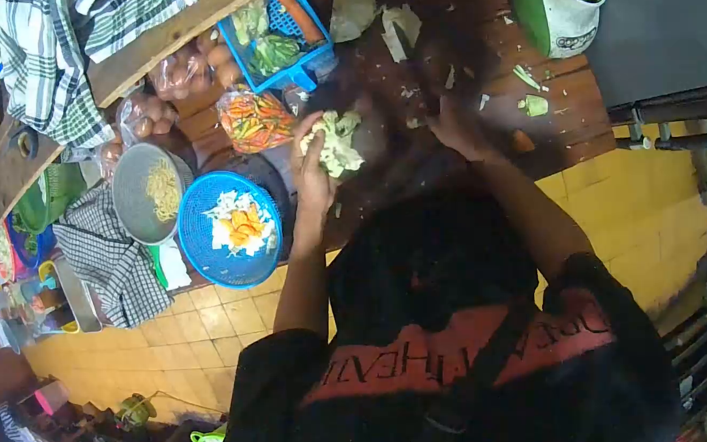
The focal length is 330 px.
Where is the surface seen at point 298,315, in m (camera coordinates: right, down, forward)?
(-0.079, 0.140, 0.467)

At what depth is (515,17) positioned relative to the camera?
52.1 cm

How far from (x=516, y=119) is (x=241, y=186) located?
1.883 feet

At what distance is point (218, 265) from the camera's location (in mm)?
645

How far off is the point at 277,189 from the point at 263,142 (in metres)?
0.109

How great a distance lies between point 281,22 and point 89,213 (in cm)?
68.6

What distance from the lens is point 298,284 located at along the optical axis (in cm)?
46.6

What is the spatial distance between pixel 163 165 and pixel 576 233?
0.818 meters

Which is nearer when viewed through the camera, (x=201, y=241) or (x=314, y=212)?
(x=314, y=212)

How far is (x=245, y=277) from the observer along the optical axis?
65.0 cm

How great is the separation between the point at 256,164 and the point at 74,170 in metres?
0.601

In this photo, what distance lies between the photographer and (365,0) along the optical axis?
1.697 feet

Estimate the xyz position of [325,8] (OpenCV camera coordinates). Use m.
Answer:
(-0.048, -0.450, 0.594)

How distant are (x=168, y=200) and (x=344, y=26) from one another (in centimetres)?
55.4

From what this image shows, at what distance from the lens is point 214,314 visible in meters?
1.640

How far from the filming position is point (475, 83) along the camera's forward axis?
569mm

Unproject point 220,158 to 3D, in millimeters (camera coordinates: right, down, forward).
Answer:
(-293, -137, 682)

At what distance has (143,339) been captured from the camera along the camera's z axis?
1.803 m

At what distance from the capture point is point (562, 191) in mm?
1259
